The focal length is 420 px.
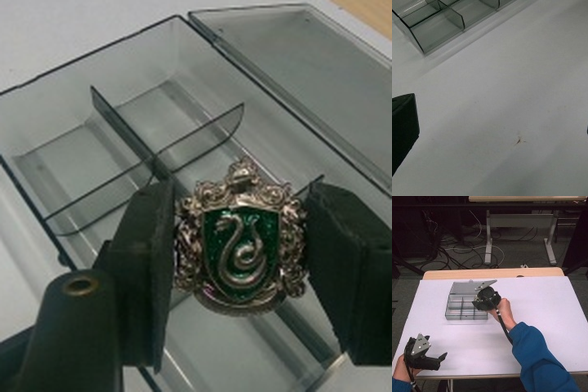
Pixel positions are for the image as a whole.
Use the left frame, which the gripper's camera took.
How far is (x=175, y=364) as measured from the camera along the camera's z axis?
0.580 ft

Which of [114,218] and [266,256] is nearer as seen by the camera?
[266,256]

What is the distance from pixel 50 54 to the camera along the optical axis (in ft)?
0.90

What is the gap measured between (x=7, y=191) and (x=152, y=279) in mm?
175

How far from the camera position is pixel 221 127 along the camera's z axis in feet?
0.73

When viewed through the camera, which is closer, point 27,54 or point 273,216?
point 273,216

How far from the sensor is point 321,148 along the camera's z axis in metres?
0.19

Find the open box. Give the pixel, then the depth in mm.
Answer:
[89, 166], 228 mm

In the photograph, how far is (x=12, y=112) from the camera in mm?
206

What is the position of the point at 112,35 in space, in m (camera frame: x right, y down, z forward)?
(-0.057, -0.111, 0.287)

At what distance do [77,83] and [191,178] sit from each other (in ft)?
0.25

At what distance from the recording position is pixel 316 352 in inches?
7.06

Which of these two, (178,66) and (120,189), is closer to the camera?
(120,189)

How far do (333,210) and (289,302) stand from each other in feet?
0.38

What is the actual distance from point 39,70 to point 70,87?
66 mm

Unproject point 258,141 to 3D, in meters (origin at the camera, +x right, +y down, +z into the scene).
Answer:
(0.036, -0.031, 0.237)

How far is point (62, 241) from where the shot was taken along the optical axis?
207mm

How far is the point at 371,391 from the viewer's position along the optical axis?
0.17 meters
